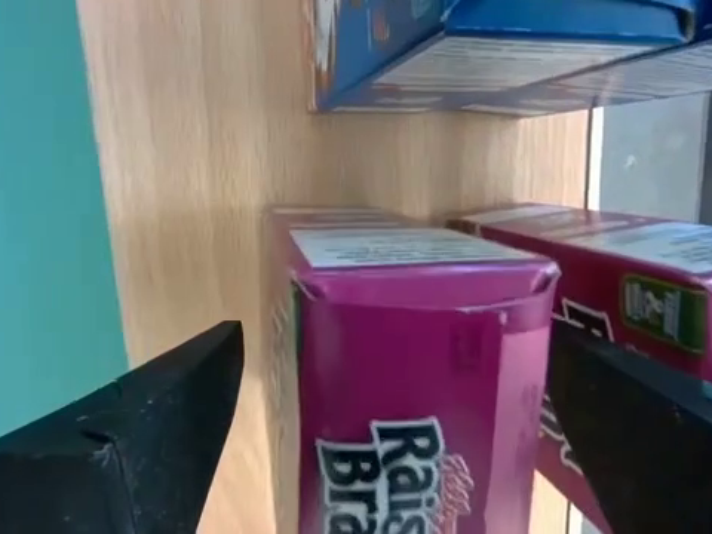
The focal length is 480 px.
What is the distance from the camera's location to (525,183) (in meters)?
0.207

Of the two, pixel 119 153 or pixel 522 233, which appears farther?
pixel 119 153

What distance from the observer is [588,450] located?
0.089m

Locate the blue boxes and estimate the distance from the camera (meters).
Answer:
(537,54), 0.082 meters

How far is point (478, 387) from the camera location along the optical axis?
7.7 cm

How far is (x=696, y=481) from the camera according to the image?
6.4 centimetres

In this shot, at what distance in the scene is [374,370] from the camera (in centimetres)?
7.3

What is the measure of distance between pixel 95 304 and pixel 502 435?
0.688ft

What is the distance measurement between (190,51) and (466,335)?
14.8 cm

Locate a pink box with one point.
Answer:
[414,370]

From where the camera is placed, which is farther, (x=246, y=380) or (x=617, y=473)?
(x=246, y=380)

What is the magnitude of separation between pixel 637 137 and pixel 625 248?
1367 millimetres

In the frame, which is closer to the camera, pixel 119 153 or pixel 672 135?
pixel 119 153

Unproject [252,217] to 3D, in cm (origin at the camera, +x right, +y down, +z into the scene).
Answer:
(-3.9, -1.9, 18.3)

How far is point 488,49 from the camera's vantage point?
0.079 meters

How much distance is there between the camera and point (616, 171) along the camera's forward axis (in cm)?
125.1

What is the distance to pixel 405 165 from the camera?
0.633ft

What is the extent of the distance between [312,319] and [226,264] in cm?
12.1

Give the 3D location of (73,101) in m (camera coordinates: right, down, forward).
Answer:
(-0.123, -0.072, 0.209)
